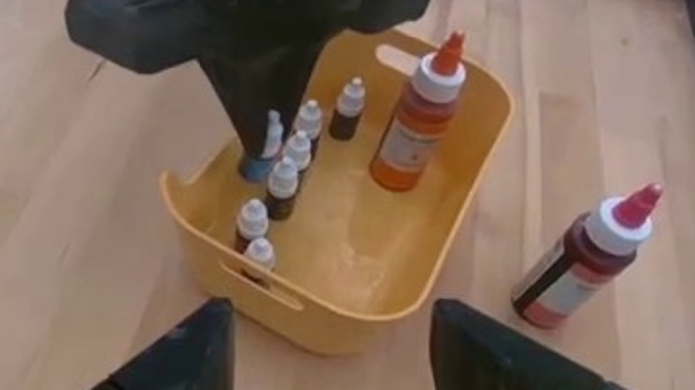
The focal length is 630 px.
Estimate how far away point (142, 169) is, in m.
0.419
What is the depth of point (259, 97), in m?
0.307
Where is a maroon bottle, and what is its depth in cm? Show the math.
Location: (581, 255)
Edges: (566, 228), (614, 276)
Size in pixels = sqrt((614 - 566)^2 + (276 - 228)^2) = 68 px
Actual size: about 3.5 cm
Depth = focal length * actual size / size in pixels = 630 * 3.5 / 68 = 32.4 cm
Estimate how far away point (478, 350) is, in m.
0.084
